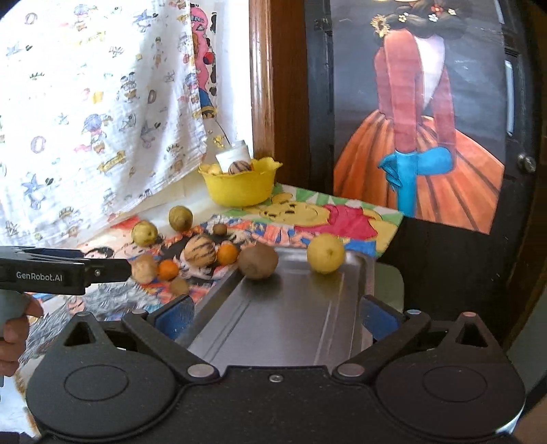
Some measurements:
the brown fruit at 258,261 / the yellow lemon at 325,253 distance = 8.9 centimeters
camera-to-spot at pixel 361,140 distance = 77.0 centimeters
farther from camera (the metal tray at 291,324 vs the brown fruit at 258,261) = the brown fruit
larger camera distance the spot at pixel 85,80 or the yellow bowl at 239,190 = the yellow bowl at 239,190
distance between the striped melon-like fruit at 200,252 and the yellow bowl at 239,190 = 24.5 centimeters
the striped melon-like fruit at 200,252 depth estimate = 37.4 centimeters
